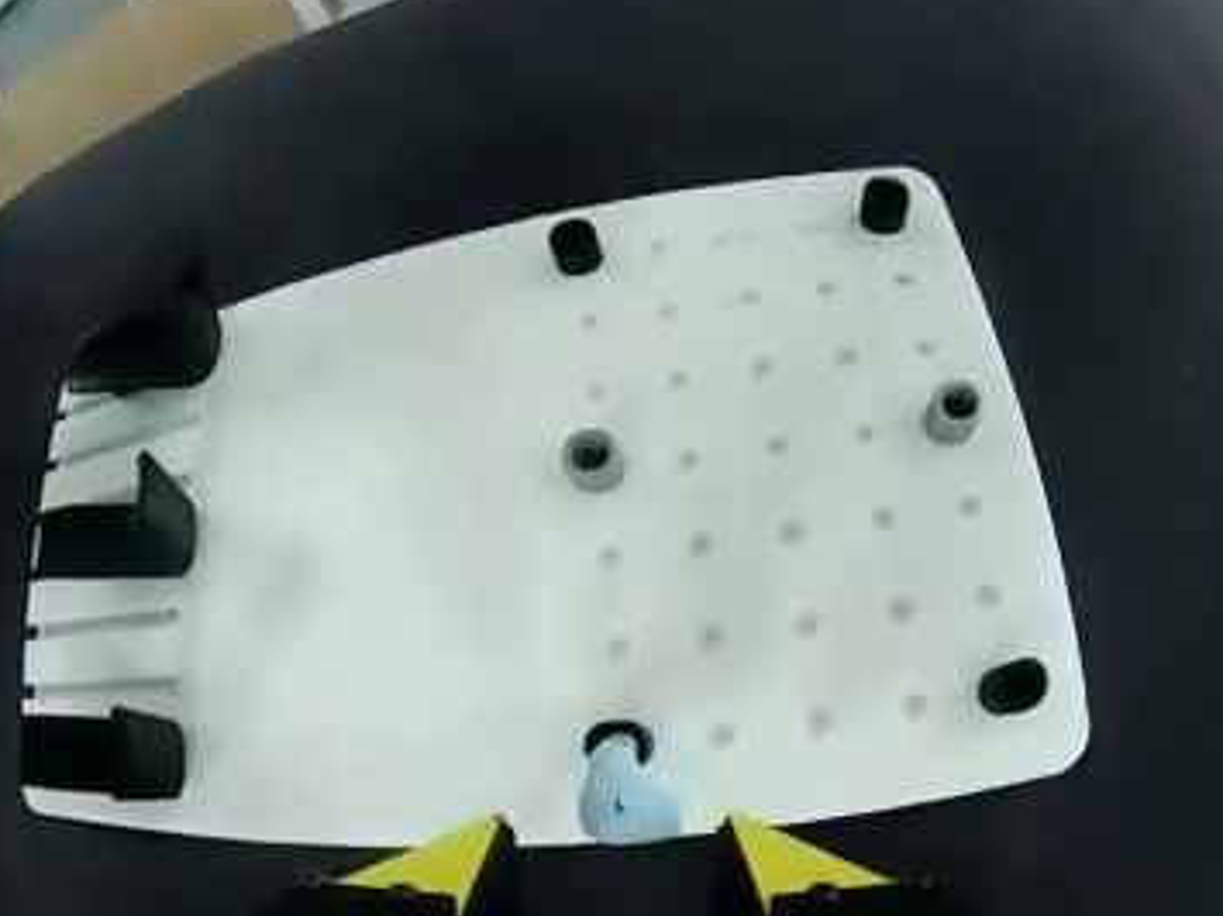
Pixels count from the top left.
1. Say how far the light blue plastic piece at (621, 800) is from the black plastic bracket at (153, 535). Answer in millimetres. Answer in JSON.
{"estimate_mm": 128}
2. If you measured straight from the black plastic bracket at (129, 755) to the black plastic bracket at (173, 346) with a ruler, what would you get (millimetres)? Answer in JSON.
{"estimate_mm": 111}
